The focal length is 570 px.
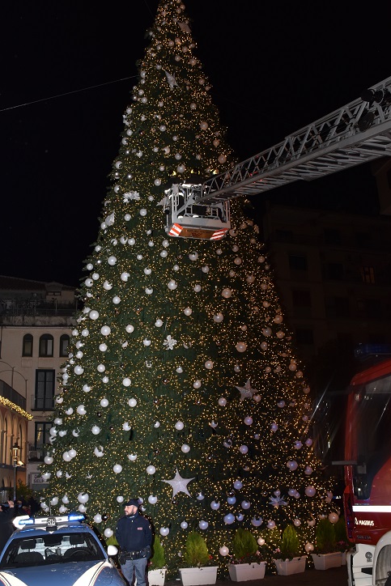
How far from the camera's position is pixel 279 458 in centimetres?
1189

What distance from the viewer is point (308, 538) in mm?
11712

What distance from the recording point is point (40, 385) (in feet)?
150

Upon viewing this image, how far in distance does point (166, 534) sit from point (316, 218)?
122 ft

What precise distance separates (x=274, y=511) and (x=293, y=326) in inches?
1185

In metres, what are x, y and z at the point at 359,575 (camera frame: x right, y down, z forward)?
(1.82, 3.14, 6.27)

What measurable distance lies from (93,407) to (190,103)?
767 centimetres

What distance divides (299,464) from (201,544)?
9.15 feet

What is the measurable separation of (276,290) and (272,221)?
31462 millimetres

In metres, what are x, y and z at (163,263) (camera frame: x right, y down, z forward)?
(-0.72, -0.65, 12.63)

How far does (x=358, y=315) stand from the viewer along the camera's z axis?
145ft

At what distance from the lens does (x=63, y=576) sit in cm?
651

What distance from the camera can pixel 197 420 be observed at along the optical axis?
1159 cm

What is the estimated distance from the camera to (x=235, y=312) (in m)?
12.7

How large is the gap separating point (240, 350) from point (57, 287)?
1677 inches

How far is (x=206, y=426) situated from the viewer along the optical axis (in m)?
11.7

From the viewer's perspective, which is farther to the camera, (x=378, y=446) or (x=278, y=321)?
(x=278, y=321)

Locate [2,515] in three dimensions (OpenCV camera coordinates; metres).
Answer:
(-4.15, 4.77, 11.91)

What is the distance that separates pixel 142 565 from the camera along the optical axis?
874cm

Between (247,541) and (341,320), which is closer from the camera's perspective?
(247,541)

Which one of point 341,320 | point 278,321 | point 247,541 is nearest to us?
point 247,541

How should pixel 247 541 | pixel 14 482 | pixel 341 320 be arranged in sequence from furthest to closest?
pixel 341 320 → pixel 14 482 → pixel 247 541

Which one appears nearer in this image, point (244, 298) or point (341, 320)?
point (244, 298)
